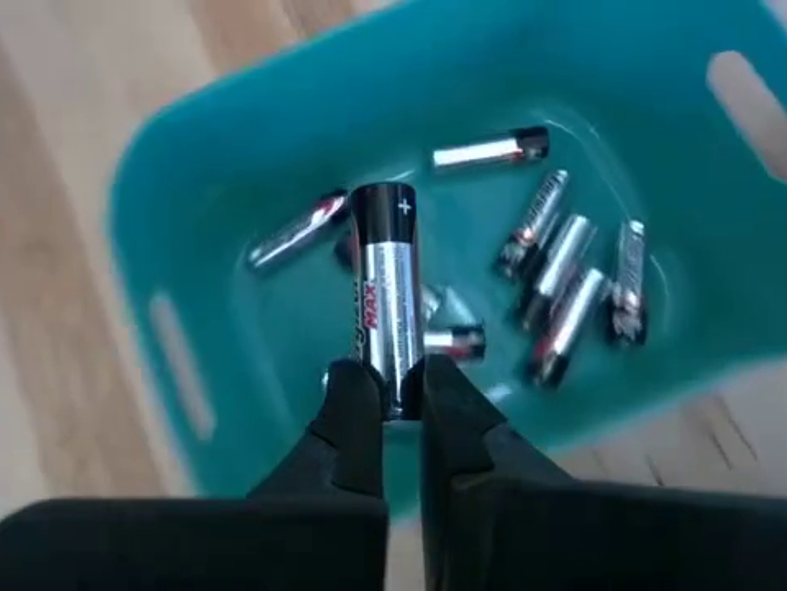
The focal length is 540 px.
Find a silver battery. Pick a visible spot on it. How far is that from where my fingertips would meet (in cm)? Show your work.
Where the fingertips would meet: at (368, 392), depth ≈ 10.9 cm
Silver battery: at (525, 245), depth ≈ 22.0 cm
Forward = object depth - fingertip depth = 22.0 - 10.9 = 11.1 cm
Right of the fingertips ≈ 7.6 cm
Down from the fingertips ≈ -4.2 cm
Total distance = sqrt(forward^2 + right^2 + down^2) = sqrt(11.1^2 + 7.6^2 + (-4.2)^2) = 14.1 cm
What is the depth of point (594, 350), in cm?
21.6
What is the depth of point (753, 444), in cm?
20.4
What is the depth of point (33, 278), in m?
0.245
